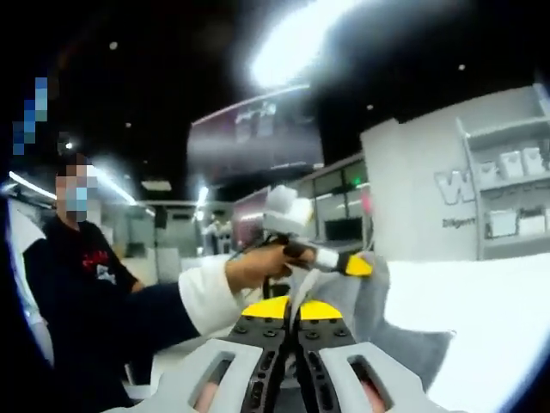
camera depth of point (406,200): 85.6 in
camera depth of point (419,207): 82.2 in
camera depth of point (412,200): 83.0 in
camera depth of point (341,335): 2.7 in
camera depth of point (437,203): 73.2 in
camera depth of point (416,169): 83.4 in
